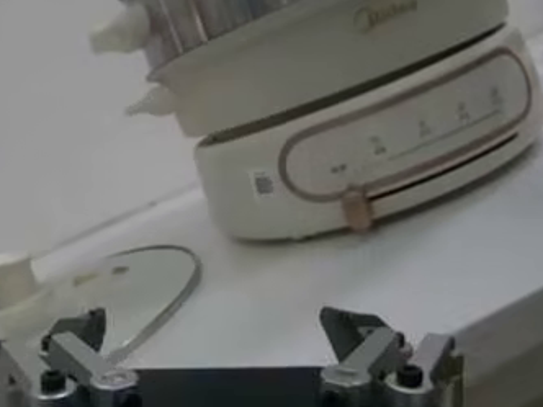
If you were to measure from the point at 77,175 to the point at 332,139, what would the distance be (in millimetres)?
538

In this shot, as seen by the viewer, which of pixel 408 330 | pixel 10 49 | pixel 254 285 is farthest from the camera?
pixel 10 49

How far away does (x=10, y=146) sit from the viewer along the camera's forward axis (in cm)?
74.4

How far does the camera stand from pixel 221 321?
1.043 ft

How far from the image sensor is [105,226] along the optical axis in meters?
0.78

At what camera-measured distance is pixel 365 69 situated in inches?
13.70

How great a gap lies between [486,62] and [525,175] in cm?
7.6

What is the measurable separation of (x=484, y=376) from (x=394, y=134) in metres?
0.16

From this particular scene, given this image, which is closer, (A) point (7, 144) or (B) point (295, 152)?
(B) point (295, 152)

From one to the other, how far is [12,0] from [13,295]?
0.50 m

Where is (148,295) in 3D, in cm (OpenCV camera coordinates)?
(-9.2, 6.8, 39.2)

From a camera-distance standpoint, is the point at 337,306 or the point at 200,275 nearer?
the point at 337,306

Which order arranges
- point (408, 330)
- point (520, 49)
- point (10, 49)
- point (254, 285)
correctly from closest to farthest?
point (408, 330)
point (254, 285)
point (520, 49)
point (10, 49)

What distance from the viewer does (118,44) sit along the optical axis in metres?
0.41

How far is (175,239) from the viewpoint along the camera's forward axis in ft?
1.80

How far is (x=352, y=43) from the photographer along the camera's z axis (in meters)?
0.34

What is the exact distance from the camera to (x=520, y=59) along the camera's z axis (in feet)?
1.28

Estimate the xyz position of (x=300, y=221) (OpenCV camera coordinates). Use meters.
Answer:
(0.018, 0.012, 0.381)

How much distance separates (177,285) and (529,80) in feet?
0.92

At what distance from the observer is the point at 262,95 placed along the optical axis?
0.37 meters

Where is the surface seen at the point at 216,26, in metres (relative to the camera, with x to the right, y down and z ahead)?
(-0.038, -0.119, 0.360)

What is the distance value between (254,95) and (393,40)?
94 millimetres
